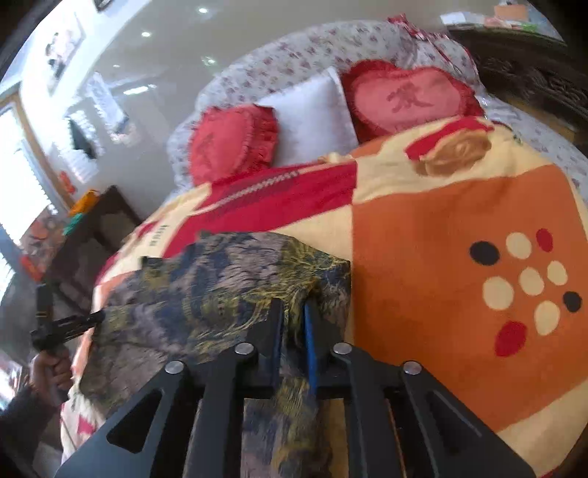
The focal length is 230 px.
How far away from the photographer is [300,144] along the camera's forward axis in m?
0.579

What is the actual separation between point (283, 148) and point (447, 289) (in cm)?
56.1

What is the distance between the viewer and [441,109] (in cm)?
40.9

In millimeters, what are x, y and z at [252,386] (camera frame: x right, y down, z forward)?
(-13, 44, 61)

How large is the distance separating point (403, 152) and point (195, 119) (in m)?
0.857

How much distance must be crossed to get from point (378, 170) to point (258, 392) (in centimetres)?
25.9

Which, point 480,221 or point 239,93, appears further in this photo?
point 239,93

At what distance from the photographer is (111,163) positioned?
1.223 metres

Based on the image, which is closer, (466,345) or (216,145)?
(466,345)

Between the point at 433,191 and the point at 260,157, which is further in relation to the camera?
the point at 260,157

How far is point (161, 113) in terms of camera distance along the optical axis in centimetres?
97.7

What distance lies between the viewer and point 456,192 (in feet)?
0.556

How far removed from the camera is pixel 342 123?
57.1 centimetres

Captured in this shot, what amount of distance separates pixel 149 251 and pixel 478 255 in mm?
459

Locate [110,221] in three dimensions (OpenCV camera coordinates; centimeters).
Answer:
(-153.2, -20.3, 144.4)

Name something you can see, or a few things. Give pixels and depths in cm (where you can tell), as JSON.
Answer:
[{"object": "blanket", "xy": [423, 239], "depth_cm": 15.6}, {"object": "white pillow", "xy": [312, 118], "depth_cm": 56.4}, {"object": "small garment", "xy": [221, 294]}]

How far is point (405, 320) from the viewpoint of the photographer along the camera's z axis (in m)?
0.130

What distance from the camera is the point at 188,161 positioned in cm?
84.1
